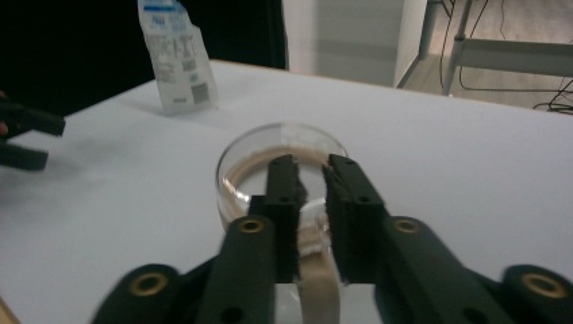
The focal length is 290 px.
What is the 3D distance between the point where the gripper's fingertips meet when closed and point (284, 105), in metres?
0.364

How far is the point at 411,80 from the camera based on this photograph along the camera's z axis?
2041 millimetres

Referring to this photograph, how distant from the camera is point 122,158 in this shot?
376 mm

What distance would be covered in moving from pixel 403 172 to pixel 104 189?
33.1 centimetres

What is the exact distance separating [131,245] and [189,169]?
0.110 metres

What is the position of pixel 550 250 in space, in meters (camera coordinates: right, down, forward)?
(0.206, 0.069, 0.227)

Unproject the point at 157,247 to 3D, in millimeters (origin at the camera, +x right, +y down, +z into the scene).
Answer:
(-114, 76, 259)

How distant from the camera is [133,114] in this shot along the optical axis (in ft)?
1.567

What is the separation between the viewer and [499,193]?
27.9 cm

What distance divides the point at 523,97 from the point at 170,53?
2.100 metres

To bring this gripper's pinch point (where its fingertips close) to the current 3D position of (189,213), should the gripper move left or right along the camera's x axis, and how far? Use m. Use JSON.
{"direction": "left", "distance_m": 0.104}

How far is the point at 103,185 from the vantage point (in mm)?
336

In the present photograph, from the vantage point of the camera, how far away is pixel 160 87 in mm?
443

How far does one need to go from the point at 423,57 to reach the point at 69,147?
2.462 m

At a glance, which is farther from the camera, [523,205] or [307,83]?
[307,83]

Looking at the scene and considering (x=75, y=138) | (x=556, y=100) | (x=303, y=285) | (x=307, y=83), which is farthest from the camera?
(x=556, y=100)

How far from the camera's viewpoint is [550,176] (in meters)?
0.292

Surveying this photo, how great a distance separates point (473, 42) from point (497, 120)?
136.3cm

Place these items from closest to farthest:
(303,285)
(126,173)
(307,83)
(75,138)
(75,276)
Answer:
(303,285) → (75,276) → (126,173) → (75,138) → (307,83)

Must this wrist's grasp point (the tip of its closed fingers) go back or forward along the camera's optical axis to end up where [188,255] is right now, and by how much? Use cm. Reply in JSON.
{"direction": "forward", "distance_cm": 13.8}

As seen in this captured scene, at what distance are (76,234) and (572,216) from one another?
1.469ft

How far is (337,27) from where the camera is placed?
5.657 feet

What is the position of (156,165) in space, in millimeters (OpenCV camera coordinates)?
(-160, 5, 360)

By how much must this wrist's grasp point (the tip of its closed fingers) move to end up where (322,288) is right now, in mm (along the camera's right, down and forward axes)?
(6, 45, 8)

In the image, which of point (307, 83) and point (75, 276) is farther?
point (307, 83)

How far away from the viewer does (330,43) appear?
179.6cm

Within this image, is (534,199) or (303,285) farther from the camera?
(534,199)
